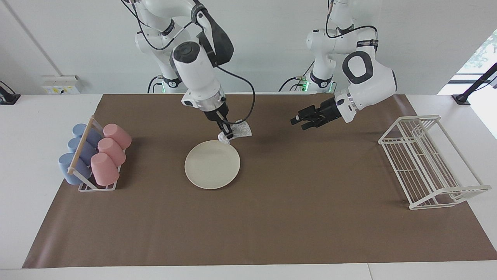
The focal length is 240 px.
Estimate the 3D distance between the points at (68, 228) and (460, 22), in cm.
250.7
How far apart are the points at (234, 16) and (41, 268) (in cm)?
155.5
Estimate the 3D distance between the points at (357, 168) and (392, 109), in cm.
43.9
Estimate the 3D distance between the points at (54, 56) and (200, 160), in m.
1.553
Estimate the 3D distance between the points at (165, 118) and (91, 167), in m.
0.400
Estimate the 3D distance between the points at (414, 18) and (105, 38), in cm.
209.6
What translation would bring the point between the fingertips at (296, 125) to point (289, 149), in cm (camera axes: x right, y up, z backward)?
-0.3, -9.8, -15.6
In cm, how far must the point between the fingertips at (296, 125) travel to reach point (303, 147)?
19.5
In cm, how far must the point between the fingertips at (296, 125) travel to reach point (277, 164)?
20.3
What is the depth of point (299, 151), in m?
1.046
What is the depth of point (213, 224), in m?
0.859
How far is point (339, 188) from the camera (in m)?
0.943
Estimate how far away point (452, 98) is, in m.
1.268
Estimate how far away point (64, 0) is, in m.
1.421
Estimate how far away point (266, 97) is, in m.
1.238
